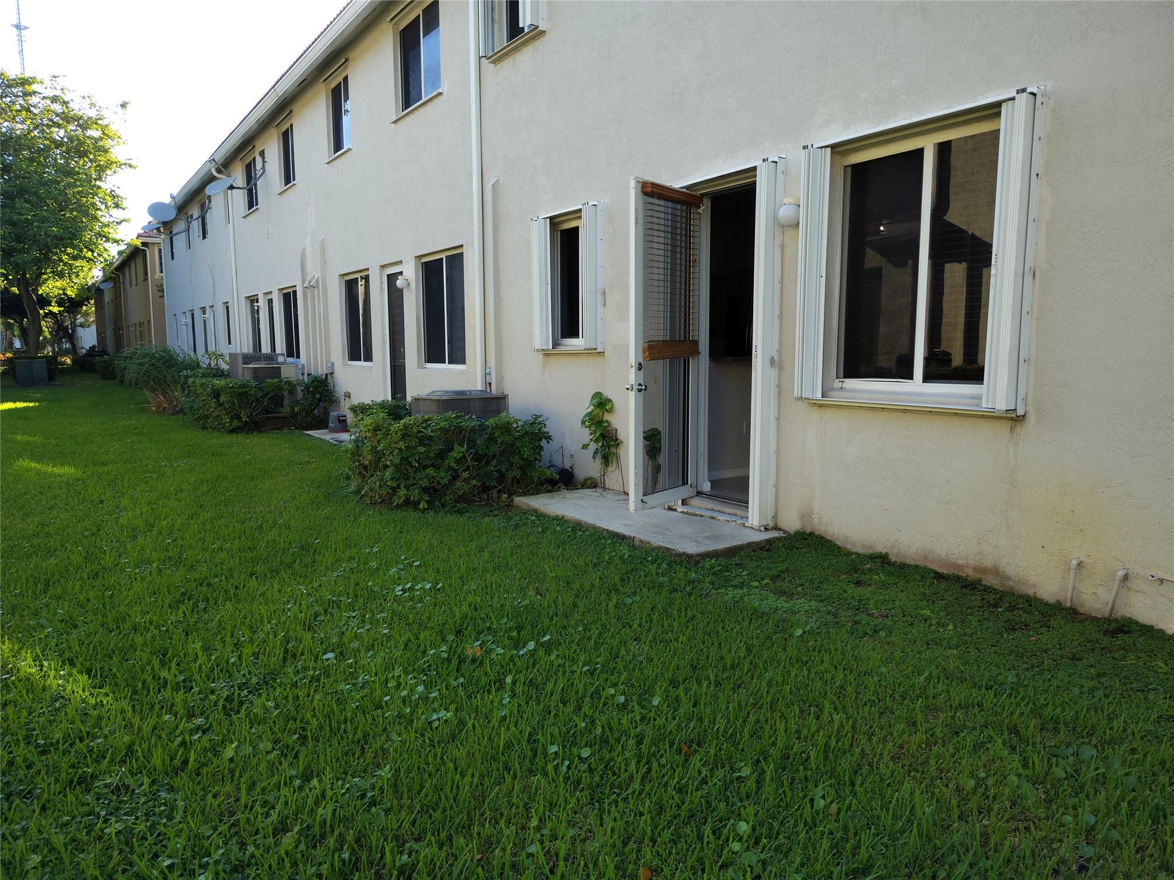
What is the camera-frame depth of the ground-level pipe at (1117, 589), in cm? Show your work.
Edge pixels: (1125, 567), (1107, 618)
True size across the view ≈ 26.5 cm
Size in pixels = √((1125 - 1107)² + (618 - 567)²) = 54 px
Focal length ≈ 810 px
Distance from the camera = focal length · true size / size in pixels = 810 · 26.5 / 54 = 397.5 cm
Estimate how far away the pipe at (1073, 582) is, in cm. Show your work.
Edge pixels: (1077, 557), (1067, 607)
True size across the view ≈ 26.1 cm
Size in pixels = √((1077 - 1067)² + (607 - 557)²) = 51 px
Distance from the camera = focal length · true size / size in pixels = 810 · 26.1 / 51 = 414.5 cm
